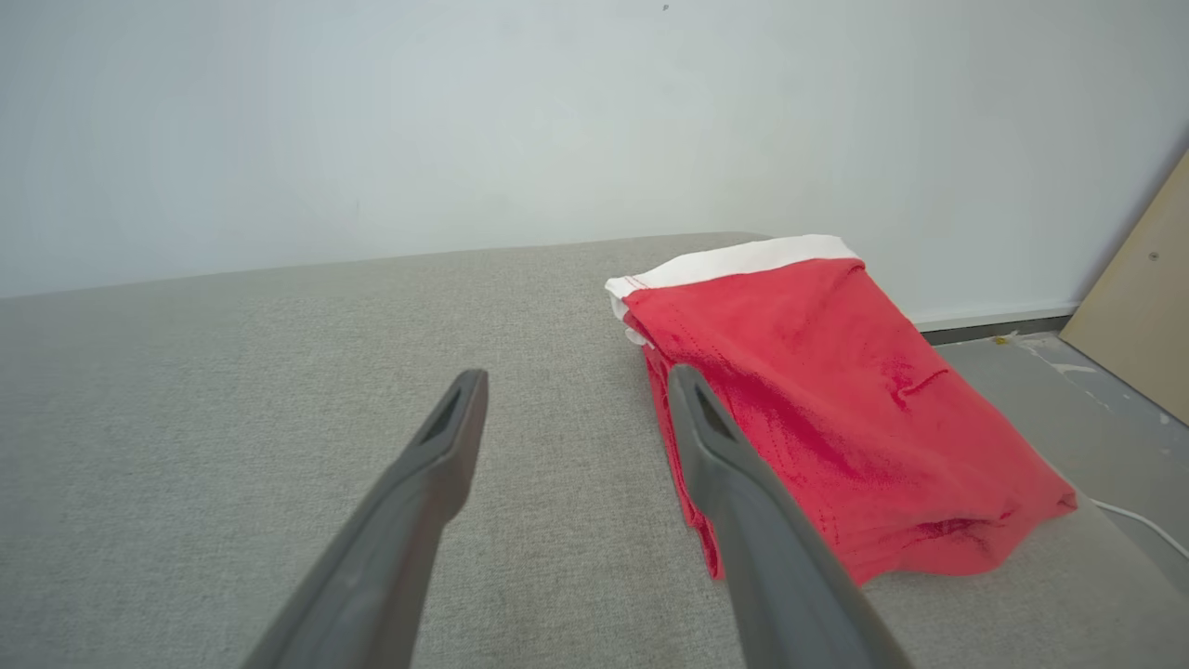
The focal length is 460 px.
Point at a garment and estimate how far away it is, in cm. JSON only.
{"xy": [922, 486], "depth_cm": 17.4}
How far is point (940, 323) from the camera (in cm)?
84.8
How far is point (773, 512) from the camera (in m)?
0.075
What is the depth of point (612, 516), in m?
0.217
